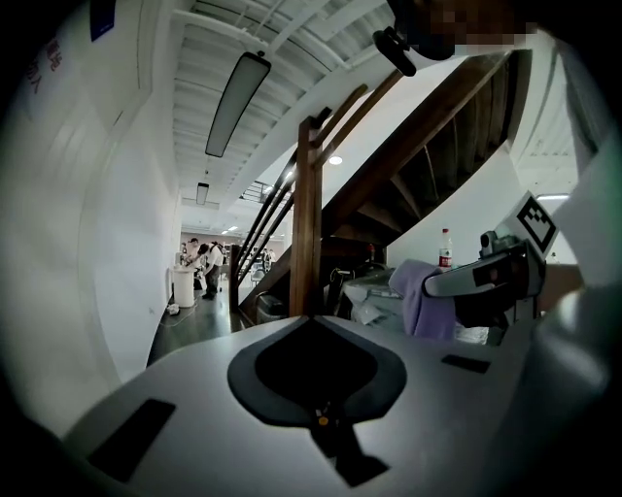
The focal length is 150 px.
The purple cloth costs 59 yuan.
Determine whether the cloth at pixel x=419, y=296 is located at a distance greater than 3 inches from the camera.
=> Yes
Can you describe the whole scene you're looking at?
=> I'm looking through a wide-angle lens at an indoor space with white walls, a white ceiling and a brown staircase rising to the right. Under the stairs are some items including a purple cloth and a bottle, with a black-and-white square marker nearby. A few people are in the background on the left, beyond a passage with long ceiling lights.
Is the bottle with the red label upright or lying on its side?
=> Upright
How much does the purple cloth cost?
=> The purple cloth costs 59 yuan.
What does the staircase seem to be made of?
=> Dark brown wood
